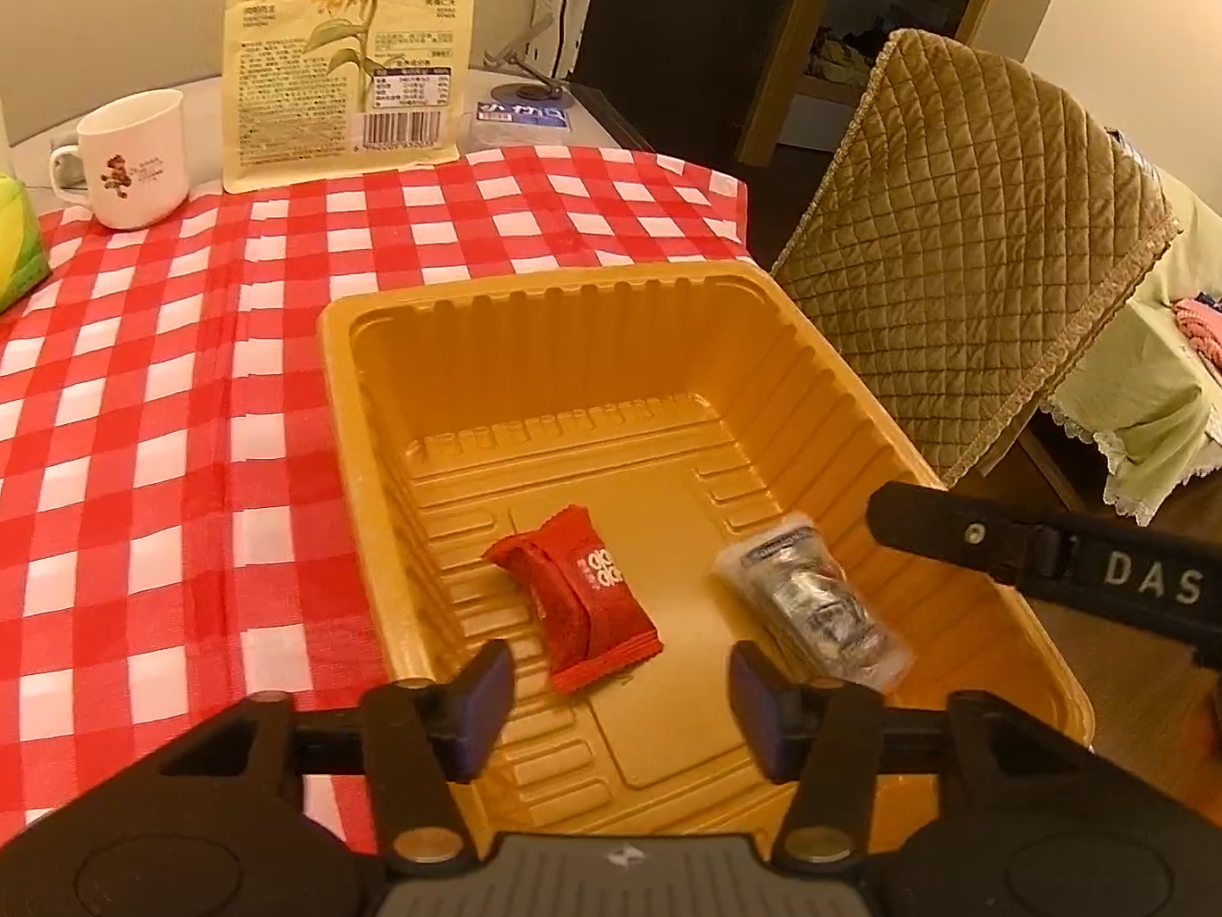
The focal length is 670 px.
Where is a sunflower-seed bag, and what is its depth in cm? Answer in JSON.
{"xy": [348, 53], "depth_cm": 38.3}
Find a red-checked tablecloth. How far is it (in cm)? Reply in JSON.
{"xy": [107, 463], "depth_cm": 24.3}
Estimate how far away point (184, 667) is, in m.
0.201
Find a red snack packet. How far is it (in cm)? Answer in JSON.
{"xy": [585, 597], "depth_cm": 23.3}
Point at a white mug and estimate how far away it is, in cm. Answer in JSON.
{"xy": [138, 160], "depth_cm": 31.5}
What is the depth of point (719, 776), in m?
0.227
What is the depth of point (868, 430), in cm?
27.1
